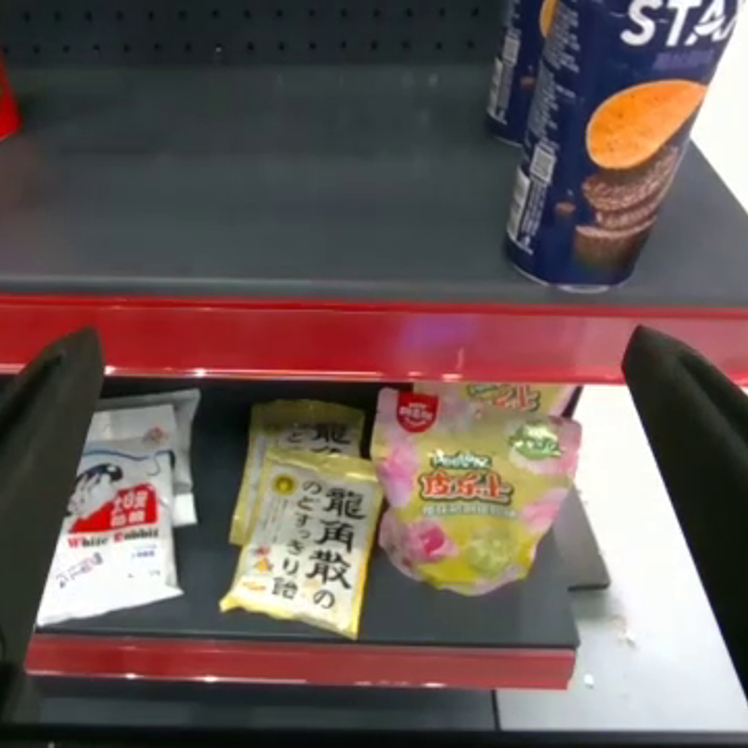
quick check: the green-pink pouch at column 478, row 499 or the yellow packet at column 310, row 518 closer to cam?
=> the green-pink pouch
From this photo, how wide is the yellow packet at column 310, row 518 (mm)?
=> around 123 mm
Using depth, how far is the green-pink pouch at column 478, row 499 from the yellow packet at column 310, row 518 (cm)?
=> around 18 cm
